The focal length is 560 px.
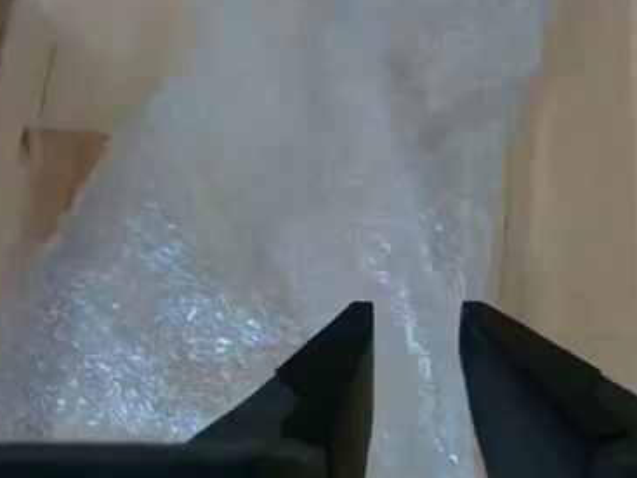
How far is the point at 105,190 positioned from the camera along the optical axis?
0.302m

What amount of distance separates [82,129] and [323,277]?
0.152m

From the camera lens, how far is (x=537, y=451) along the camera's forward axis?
0.069 metres

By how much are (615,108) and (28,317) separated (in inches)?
12.74

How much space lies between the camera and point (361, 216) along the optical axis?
0.942 feet

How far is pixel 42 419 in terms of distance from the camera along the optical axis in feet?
0.907

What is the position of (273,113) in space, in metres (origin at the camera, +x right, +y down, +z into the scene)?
(-0.024, -0.067, 0.304)

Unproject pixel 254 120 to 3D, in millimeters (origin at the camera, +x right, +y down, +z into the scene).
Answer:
(-34, -63, 304)

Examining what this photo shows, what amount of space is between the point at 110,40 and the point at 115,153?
0.067 m

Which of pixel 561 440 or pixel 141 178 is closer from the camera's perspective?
pixel 561 440

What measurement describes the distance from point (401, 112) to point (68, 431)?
22.8 centimetres

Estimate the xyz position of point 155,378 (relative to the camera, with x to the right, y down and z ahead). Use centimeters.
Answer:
(-7.8, 6.7, 27.9)

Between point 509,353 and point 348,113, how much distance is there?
0.237 meters

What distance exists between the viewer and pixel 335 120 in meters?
0.299

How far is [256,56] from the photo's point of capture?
0.312m

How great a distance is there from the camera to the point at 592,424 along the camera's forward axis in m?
0.059

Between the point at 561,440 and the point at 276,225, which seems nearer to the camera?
the point at 561,440

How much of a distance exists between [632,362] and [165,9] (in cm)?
31.3

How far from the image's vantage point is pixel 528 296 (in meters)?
0.277

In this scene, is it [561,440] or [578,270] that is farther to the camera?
[578,270]

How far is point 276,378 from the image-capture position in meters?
0.073
